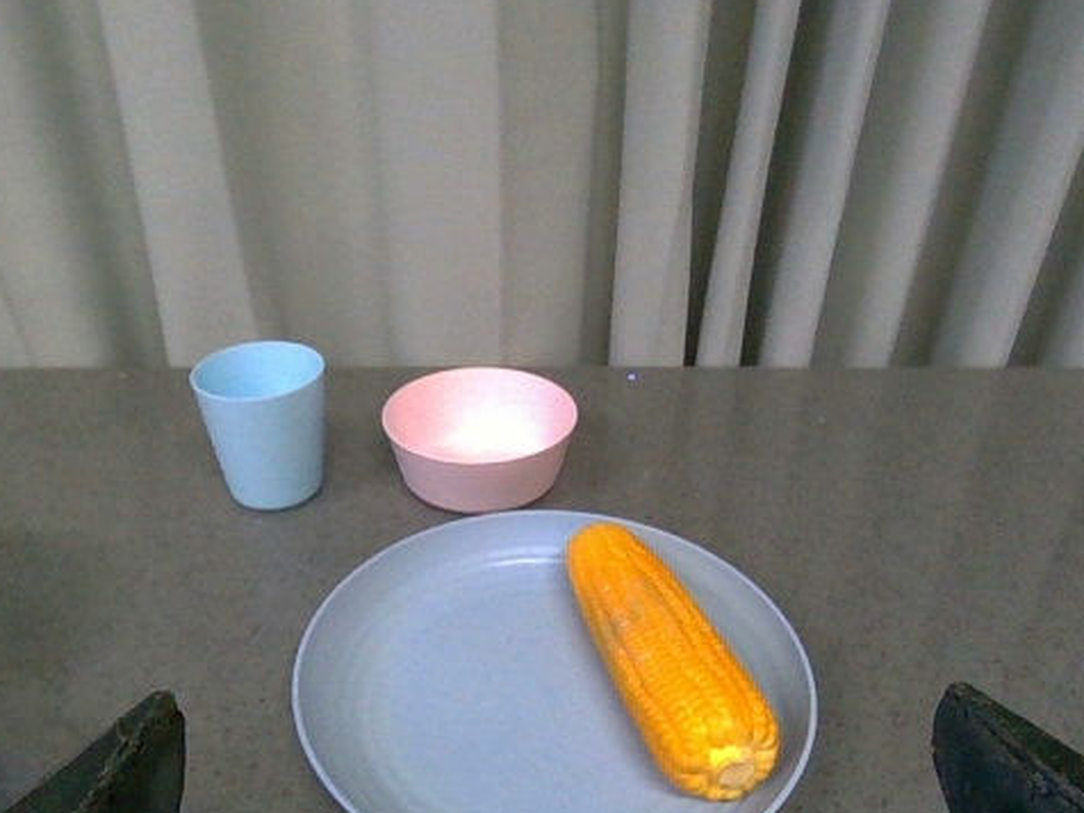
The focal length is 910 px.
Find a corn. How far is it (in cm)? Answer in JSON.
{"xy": [704, 720], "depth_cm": 34.5}
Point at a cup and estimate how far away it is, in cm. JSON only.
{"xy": [276, 470], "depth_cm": 53.1}
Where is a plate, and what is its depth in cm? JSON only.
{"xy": [463, 720], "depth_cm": 40.0}
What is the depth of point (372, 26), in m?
0.580
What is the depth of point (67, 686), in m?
0.428
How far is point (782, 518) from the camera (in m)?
0.538
